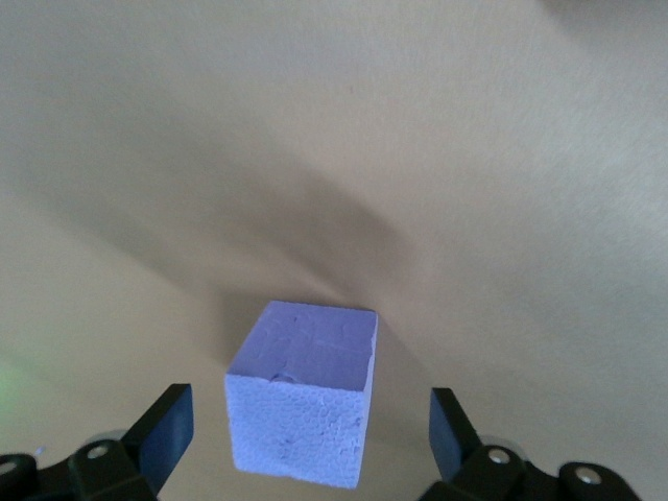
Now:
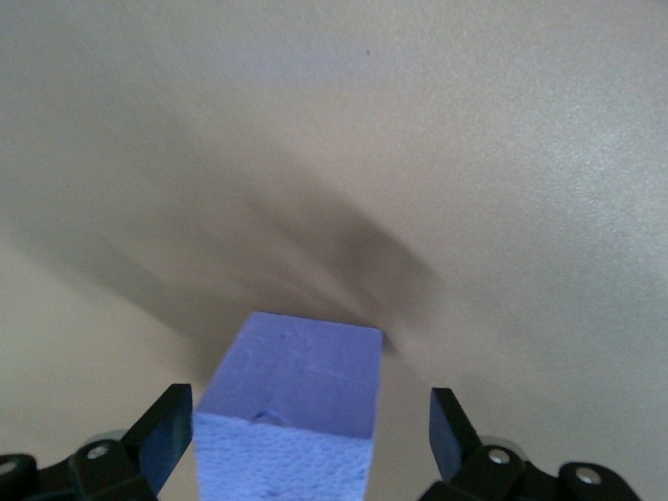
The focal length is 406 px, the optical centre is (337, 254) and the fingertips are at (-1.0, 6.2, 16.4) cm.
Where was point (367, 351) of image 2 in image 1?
[364, 329]
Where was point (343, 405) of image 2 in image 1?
[342, 368]
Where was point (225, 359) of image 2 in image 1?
[249, 336]
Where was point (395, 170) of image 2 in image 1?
[389, 161]
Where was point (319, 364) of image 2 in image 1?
[324, 339]
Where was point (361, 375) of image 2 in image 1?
[358, 346]
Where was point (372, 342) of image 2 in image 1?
[368, 322]
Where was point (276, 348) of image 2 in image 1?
[289, 328]
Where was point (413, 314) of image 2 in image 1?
[408, 298]
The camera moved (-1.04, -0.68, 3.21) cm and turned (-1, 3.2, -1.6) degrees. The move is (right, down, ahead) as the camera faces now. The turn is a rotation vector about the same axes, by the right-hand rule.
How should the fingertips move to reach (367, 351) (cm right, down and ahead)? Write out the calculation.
Same point in image 1: (364, 329)
Lens distortion: small
Corrected for the turn = (364, 329) rotated by (1, -3.2, 1.6) degrees = (339, 322)
Disparity in y = 322 − 351 = -29 px
Pixels from centre = 322 − 254 = 68 px
Depth = (focal length × move down − pixels from centre × move ahead) / disparity = (406 × (-0.68) − 68 × 3.21) / (-29) = (-276.08 − 218.28) / (-29) = -494.36 / (-29) = 17.0 cm
Right of the camera = (x − centre x) × depth / focal length = (367 − 337) × 17.0 / 406 = 1.3 cm
Down from the camera = (y − centre y) × depth / focal length = (351 − 254) × 17.0 / 406 = 4.1 cm
Offset = (right, down, depth) − fingertips = (1.3, 4.1, 17.0) − (-1.0, 6.2, 16.4) = (2.3, -2.1, 0.6) cm
Between the fingers? no
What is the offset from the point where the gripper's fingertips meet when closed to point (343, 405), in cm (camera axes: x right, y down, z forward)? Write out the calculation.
Same point in image 1: (342, 368)
Lens distortion: small
Corrected for the turn = (342, 368) rotated by (1, -3.2, 1.6) degrees = (316, 360)
Disparity in y = 360 − 405 = -45 px
Pixels from centre = 360 − 254 = 106 px
Depth = (focal length × move down − pixels from centre × move ahead) / disparity = (406 × (-0.68) − 106 × 3.21) / (-45) = (-276.08 − 340.26) / (-45) = -616.34 / (-45) = 13.7 cm
Right of the camera = (x − centre x) × depth / focal length = (343 − 337) × 13.7 / 406 = 0.2 cm
Down from the camera = (y − centre y) × depth / focal length = (405 − 254) × 13.7 / 406 = 5.1 cm
Offset = (right, down, depth) − fingertips = (0.2, 5.1, 13.7) − (-1.0, 6.2, 16.4) = (1.2, -1.1, -2.7) cm
Between the fingers? maybe
